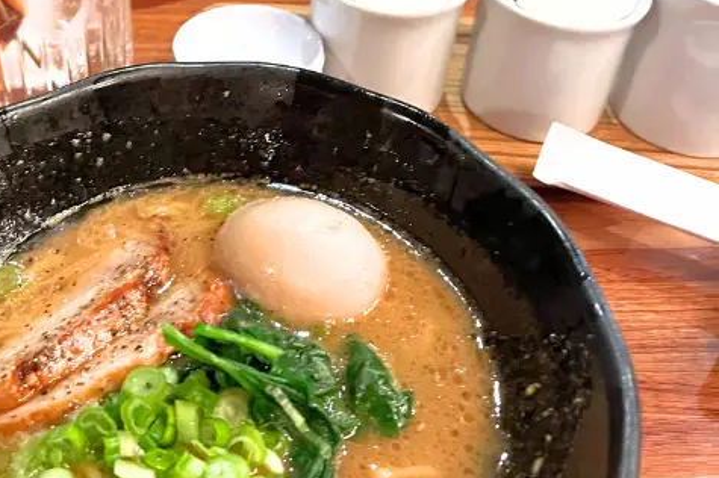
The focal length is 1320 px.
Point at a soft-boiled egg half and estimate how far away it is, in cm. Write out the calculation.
Pixel: (301, 259)
Opposite edges: (218, 235), (386, 285)
Span in pixels = sqrt((386 - 218)^2 + (285 - 235)^2) = 175 px
True span: about 6.4 cm
Depth = focal length * true span / span in pixels = 1320 * 6.4 / 175 = 48.3 cm
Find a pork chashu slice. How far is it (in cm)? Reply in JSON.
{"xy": [124, 353], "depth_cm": 45.5}
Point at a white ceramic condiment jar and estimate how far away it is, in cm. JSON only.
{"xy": [551, 32], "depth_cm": 52.2}
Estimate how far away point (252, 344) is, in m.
0.451
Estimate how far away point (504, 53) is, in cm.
54.1
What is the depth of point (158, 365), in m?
0.455
